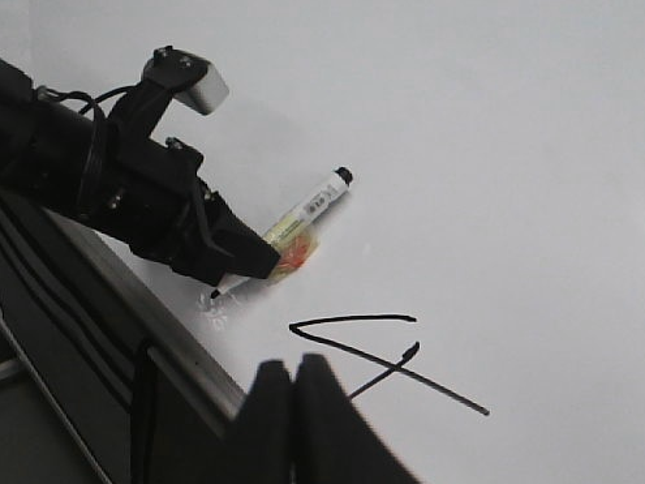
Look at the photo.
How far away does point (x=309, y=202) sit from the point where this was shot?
Roughly 462 millimetres.
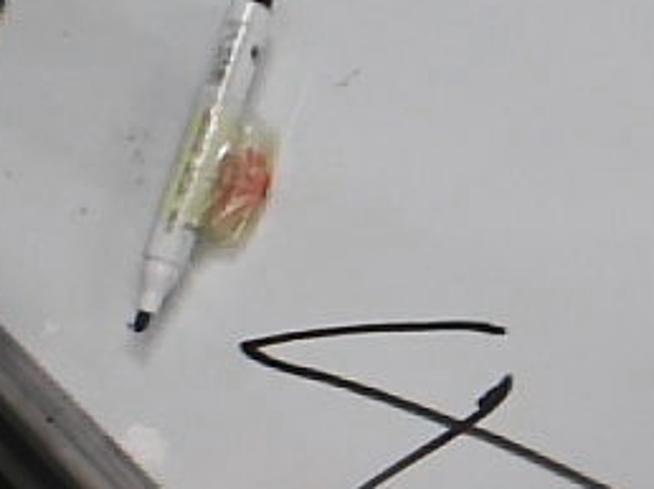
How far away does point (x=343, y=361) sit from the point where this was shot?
Roughly 401 millimetres.
